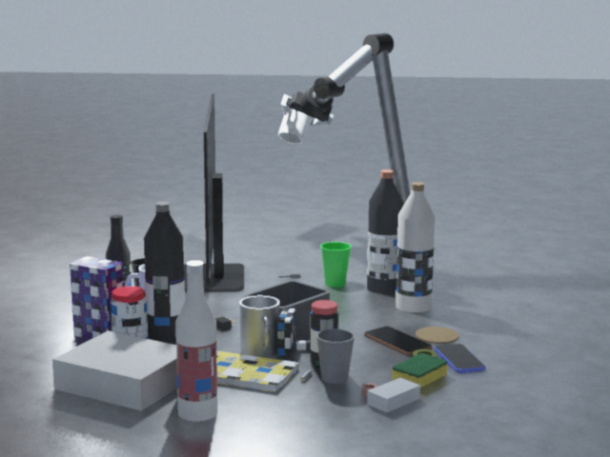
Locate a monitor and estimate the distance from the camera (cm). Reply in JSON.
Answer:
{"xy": [220, 271], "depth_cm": 288.0}

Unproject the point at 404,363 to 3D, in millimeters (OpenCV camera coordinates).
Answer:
(206, 279, 2279)

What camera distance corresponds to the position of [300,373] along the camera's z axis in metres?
2.302

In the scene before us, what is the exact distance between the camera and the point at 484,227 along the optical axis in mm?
3434

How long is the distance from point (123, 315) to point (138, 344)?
15.0 centimetres

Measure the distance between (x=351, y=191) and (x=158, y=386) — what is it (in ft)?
5.992

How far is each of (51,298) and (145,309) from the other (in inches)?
16.65

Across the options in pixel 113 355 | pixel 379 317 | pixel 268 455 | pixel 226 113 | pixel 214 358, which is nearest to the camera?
pixel 268 455

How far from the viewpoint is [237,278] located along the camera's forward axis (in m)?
2.886

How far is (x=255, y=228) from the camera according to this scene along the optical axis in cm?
339.4

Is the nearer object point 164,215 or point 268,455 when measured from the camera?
point 268,455

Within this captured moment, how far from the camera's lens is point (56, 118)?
17.354 feet

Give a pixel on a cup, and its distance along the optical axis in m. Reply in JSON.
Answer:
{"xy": [335, 354], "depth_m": 2.226}

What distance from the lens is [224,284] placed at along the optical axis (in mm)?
2839

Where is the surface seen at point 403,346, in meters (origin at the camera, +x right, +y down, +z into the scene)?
(0.218, 0.260, 2.435)

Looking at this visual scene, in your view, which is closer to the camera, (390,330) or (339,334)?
(339,334)

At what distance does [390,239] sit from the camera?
276.5 cm

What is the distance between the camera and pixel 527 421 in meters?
2.088

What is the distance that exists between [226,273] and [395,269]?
457 millimetres
